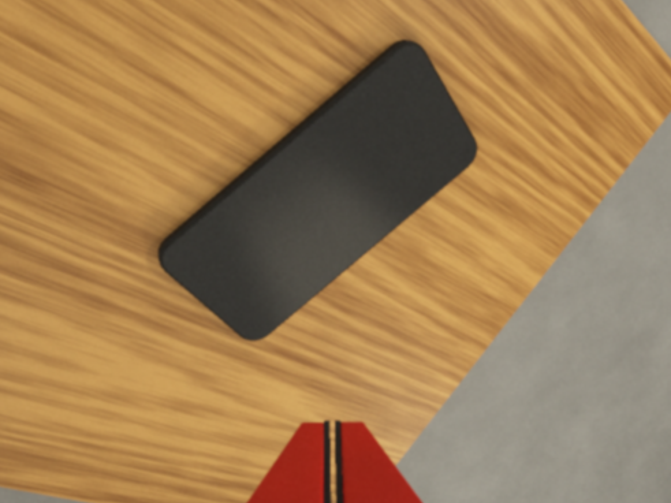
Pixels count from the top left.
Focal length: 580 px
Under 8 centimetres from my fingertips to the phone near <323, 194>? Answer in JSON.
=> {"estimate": false}
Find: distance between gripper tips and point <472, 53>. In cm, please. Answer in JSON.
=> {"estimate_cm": 22.0}
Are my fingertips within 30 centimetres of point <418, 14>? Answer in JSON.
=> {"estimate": true}
